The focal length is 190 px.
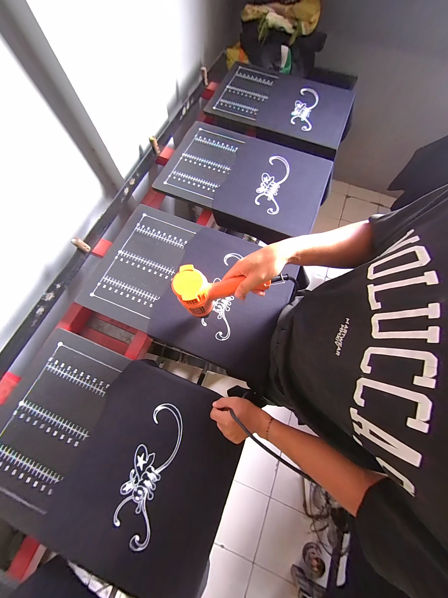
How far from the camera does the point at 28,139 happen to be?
54.7cm

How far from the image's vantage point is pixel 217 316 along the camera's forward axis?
1.848 ft

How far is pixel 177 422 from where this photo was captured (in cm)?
48.3

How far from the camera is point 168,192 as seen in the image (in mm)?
704

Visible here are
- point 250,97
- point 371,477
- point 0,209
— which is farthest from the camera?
point 250,97

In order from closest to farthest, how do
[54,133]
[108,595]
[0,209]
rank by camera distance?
1. [108,595]
2. [54,133]
3. [0,209]

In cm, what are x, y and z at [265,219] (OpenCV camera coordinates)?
(14.6, -28.3, 67.8)

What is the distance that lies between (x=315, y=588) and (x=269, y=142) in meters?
2.27

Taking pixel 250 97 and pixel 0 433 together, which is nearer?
pixel 0 433

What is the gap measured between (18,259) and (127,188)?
46.1 cm

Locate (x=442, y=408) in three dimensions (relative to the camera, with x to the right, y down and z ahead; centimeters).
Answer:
(18.1, 9.1, 15.9)

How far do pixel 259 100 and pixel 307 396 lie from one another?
121.0 cm

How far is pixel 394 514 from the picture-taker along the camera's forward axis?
228mm

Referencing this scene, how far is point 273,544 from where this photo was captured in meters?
1.16

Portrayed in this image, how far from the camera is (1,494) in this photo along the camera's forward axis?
1.438 feet

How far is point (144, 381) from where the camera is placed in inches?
19.93

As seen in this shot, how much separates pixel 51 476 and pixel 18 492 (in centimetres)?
7.3

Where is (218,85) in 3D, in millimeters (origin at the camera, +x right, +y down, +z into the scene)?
(-27, -1030, 922)

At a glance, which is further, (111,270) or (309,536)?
(309,536)

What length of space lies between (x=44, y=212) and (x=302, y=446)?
3.440ft

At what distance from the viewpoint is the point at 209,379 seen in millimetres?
1367

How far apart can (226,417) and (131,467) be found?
0.856ft
